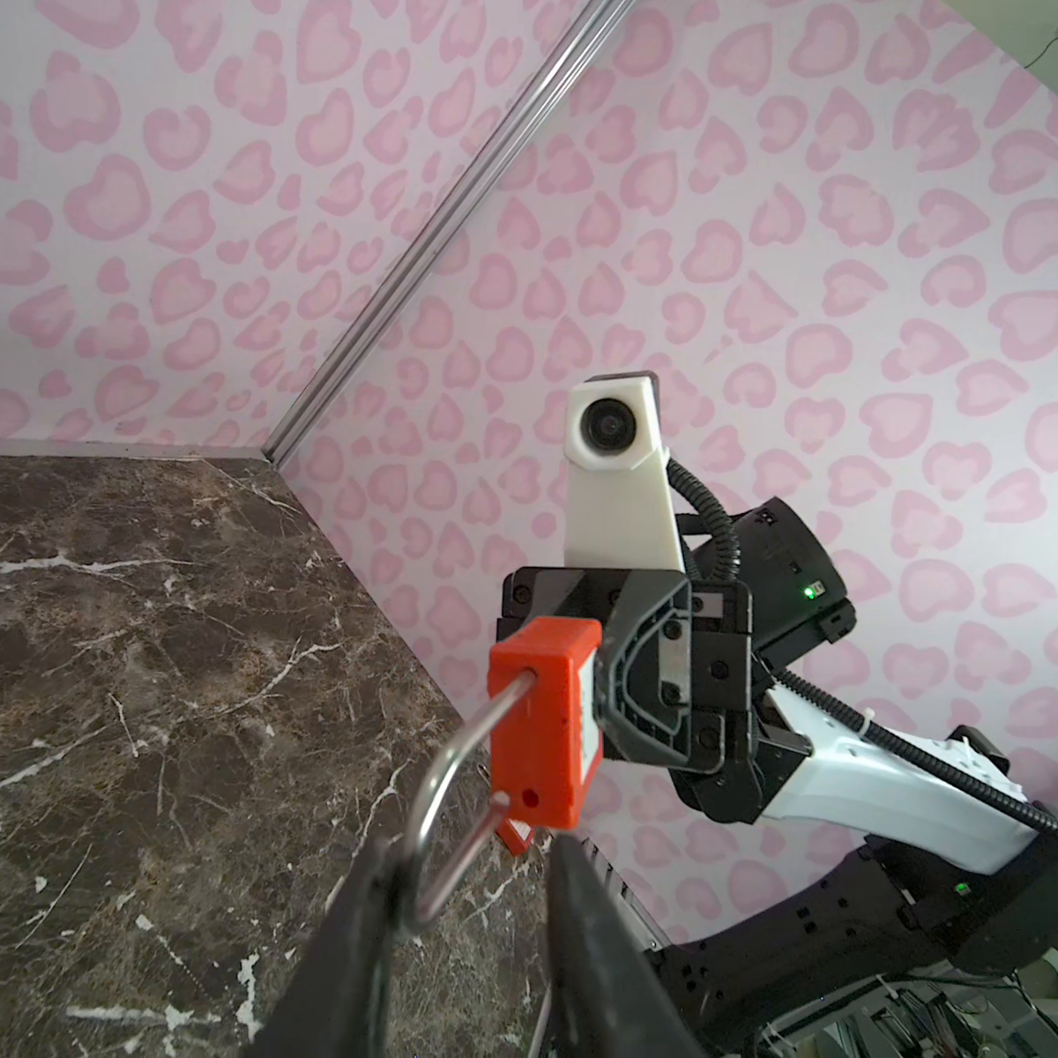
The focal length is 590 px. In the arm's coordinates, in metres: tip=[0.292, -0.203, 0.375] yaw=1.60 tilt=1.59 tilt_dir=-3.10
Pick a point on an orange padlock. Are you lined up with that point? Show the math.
Orange padlock: at (545, 743)
Spot straight below the gripper: below the image
Offset right in the image ≈ 0.023 m
Offset up in the image ≈ 0.039 m
Image right, in the arm's axes = (cos(yaw), sin(yaw)) = (cos(1.60), sin(1.60)) = (-0.029, 1.000)
Image up, in the arm's axes = (-sin(yaw), cos(yaw)) = (-1.000, -0.029)
Move = offset right × image right + offset up × image up = 0.023 × (-0.029, 1.000) + 0.039 × (-1.000, -0.029) = (-0.040, 0.022) m
New position = tip + move = (0.292, -0.203) + (-0.040, 0.022) = (0.252, -0.181) m
Distance to move = √((-0.040)² + 0.022²) = 0.046 m
Lined up (within 0.02 m)? 0.046 ≥ 0.02, so no
